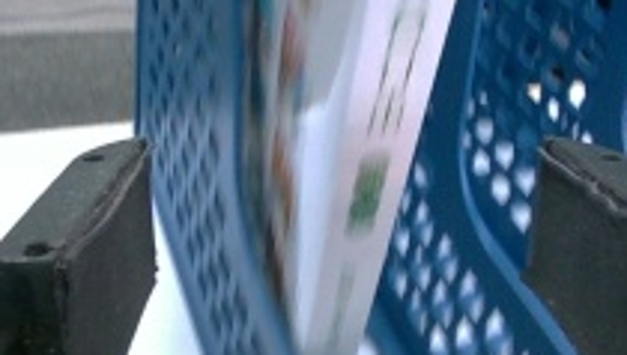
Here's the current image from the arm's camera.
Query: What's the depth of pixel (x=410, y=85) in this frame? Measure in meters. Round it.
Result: ~0.14 meters.
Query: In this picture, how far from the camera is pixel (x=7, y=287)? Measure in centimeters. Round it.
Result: ~7 centimeters.
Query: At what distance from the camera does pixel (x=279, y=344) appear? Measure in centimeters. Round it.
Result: ~19 centimeters.
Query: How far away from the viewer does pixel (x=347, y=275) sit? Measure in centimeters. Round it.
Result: ~17 centimeters.
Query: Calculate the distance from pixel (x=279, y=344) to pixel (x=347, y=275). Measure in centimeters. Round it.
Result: ~4 centimeters.
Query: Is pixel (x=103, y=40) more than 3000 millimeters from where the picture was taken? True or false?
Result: False.
